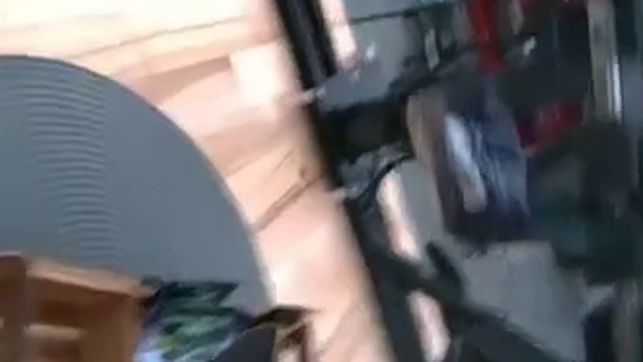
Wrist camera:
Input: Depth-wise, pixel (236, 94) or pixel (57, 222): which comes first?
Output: Pixel (57, 222)
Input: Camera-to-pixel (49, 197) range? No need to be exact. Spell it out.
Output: Thirty-five centimetres
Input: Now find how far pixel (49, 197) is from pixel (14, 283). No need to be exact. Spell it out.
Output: Eleven centimetres
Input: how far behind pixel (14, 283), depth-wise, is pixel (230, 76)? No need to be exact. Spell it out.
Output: Thirty centimetres
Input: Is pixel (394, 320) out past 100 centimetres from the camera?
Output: No
